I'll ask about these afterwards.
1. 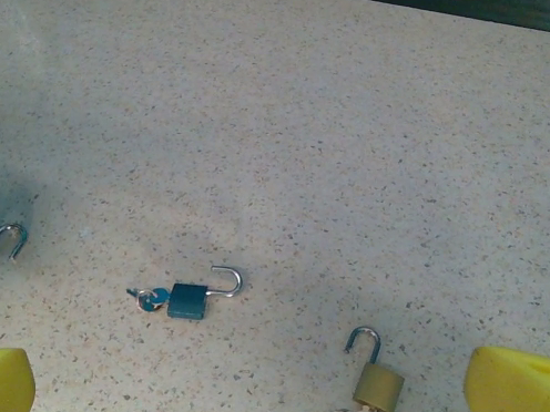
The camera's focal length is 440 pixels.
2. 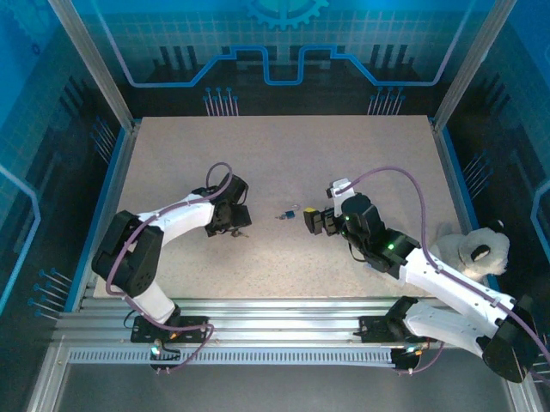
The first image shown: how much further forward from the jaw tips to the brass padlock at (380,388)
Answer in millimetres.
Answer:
~119 millimeters
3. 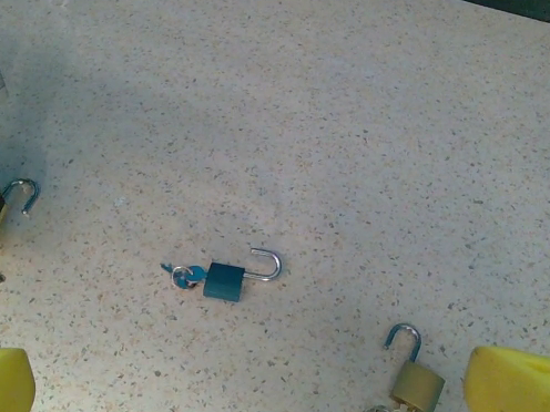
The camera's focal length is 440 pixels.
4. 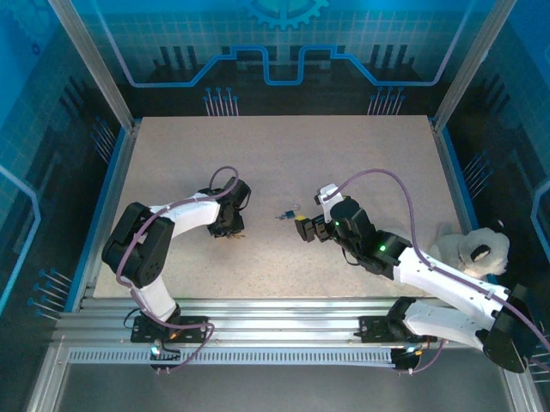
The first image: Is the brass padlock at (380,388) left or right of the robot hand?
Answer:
right
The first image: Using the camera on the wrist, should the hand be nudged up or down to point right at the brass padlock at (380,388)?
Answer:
down
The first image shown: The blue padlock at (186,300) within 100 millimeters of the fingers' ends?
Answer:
no
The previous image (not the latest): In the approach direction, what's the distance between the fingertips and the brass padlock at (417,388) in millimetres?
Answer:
~115 millimeters
